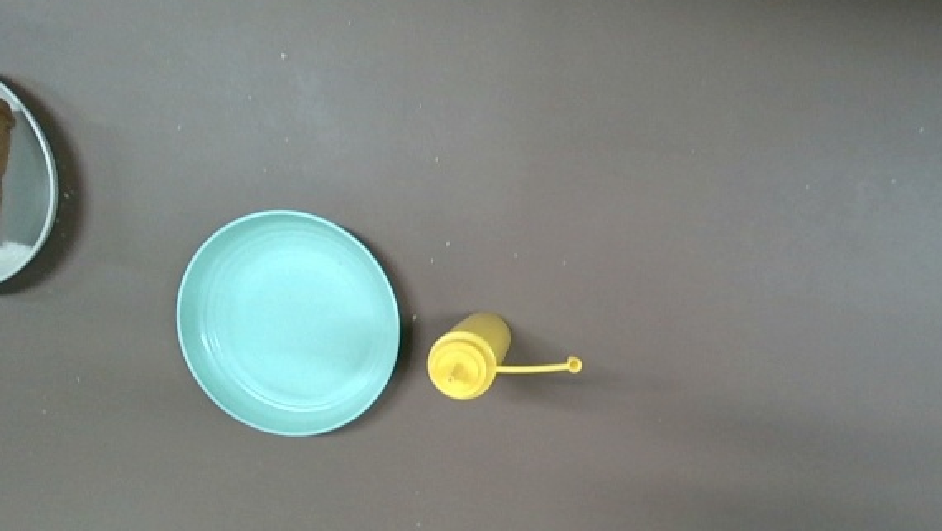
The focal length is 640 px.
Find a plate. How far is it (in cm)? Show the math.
Position in the image: (288, 316)
Edges: (288, 210), (288, 434)
Size in the image = 434 - 210 = 224 px
Real size ≈ 19.8 cm
Distance = focal length · real size / size in the image = 640 · 19.8 / 224 = 56.6 cm
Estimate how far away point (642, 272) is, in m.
0.558
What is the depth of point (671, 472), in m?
0.589
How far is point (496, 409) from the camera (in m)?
0.586
